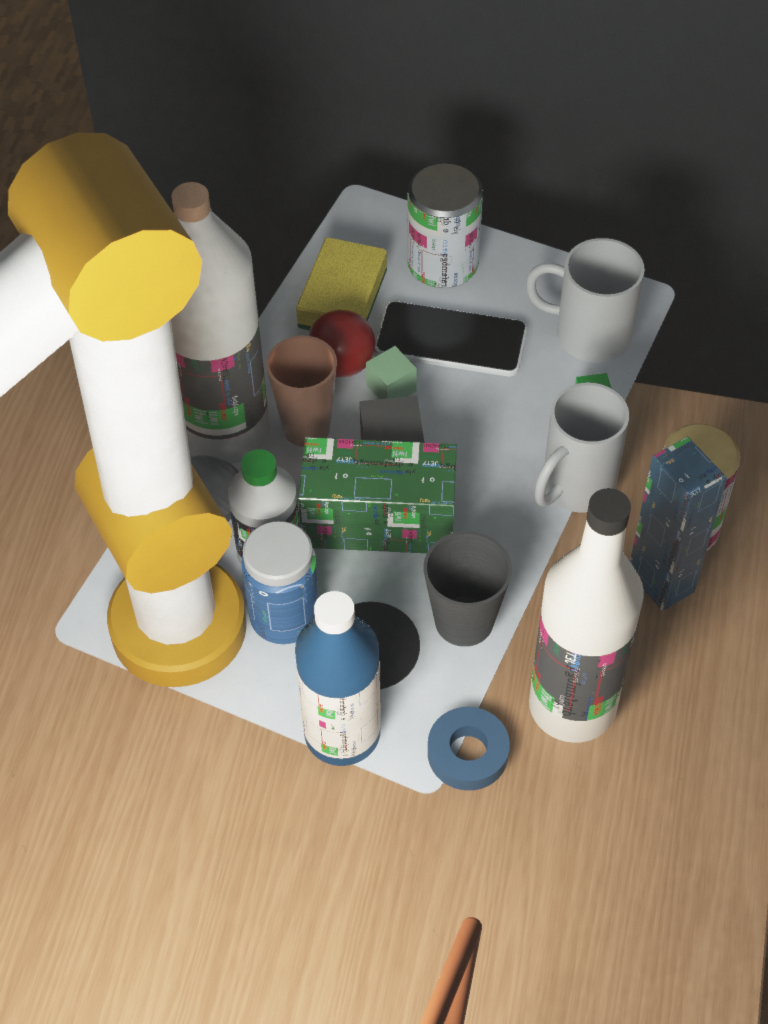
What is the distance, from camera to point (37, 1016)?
1260mm

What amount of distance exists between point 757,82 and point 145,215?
90.8 cm

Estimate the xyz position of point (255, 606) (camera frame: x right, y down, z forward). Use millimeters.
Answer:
(-110, 81, 1397)

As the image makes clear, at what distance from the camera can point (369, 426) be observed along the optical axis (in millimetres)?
1508

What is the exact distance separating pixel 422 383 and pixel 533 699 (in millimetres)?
374

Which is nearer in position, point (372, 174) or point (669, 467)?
point (669, 467)

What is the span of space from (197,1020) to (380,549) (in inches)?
17.75

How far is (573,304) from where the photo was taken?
1568mm

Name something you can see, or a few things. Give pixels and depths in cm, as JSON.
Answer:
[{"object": "phone", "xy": [452, 338], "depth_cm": 162.8}, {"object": "ball", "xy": [346, 339], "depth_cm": 156.0}]

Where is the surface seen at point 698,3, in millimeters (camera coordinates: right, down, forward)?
(313, -507, 1623)

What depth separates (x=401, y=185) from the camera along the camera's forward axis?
1.92 metres

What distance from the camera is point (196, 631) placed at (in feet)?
4.59

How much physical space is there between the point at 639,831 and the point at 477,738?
0.15 metres

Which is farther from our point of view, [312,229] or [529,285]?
[312,229]

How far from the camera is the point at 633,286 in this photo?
60.86 inches

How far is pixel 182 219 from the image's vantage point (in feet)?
4.35

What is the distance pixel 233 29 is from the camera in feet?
5.83

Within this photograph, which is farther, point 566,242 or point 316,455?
point 566,242
